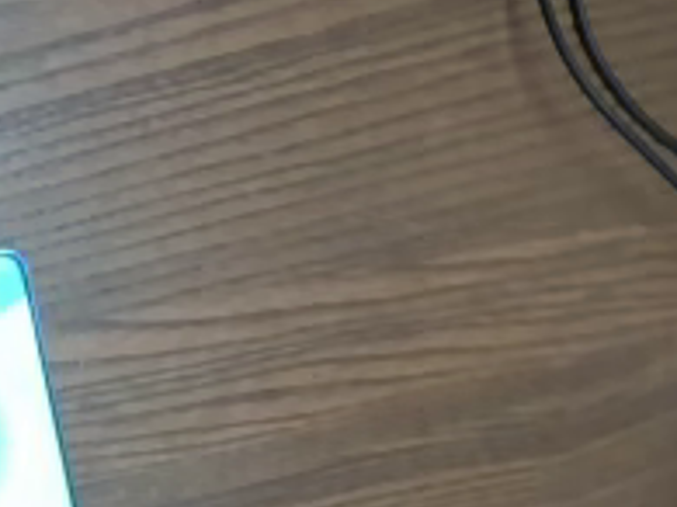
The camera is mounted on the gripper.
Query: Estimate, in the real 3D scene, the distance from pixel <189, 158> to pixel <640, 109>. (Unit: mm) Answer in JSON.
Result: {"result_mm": 228}
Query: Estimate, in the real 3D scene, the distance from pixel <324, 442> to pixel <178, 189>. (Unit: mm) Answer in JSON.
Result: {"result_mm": 116}
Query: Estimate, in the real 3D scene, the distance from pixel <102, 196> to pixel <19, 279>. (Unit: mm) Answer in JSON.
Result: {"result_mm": 49}
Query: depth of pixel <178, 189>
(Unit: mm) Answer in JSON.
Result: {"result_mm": 431}
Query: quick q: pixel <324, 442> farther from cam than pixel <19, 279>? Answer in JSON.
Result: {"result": true}
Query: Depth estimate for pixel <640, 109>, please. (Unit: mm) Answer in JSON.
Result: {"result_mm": 555}
